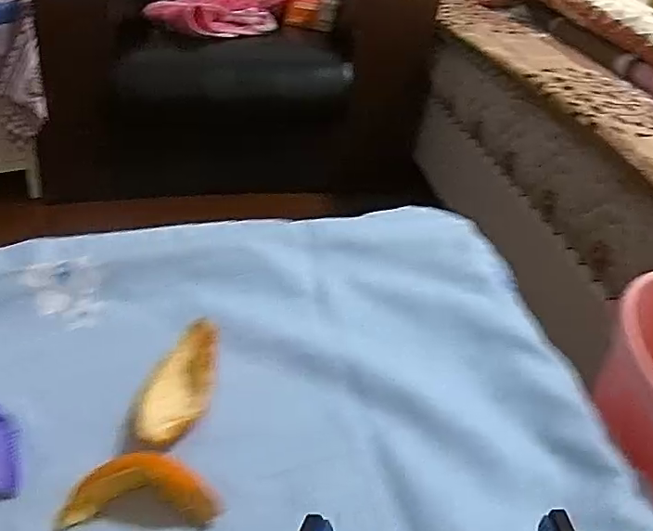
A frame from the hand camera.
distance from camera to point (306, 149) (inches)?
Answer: 54.2 inches
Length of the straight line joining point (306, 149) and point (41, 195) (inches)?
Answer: 27.6 inches
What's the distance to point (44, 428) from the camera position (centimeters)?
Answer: 23.9 centimeters
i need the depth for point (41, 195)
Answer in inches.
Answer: 53.9 inches
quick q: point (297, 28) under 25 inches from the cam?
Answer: No
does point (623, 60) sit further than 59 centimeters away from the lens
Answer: Yes
